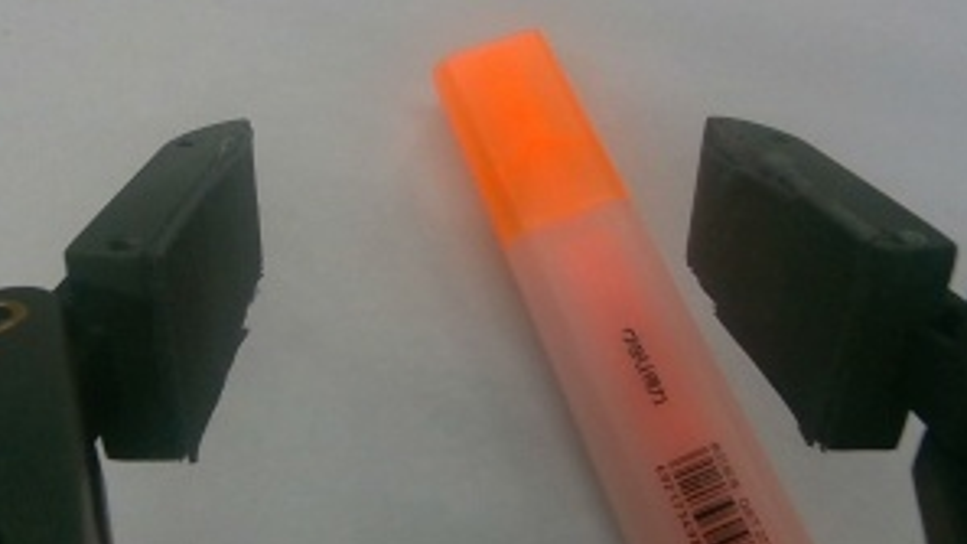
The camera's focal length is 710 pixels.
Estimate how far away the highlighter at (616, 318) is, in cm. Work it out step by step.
Real span: about 2.4 cm
Endpoints: (547, 355), (676, 287)
Span in the image = sqrt((676 - 547)^2 + (355 - 287)^2) = 146 px
Distance = focal length * real span / span in the image = 710 * 2.4 / 146 = 11.7 cm
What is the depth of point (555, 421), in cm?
12.4
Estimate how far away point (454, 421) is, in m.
0.124
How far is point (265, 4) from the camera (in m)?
0.166
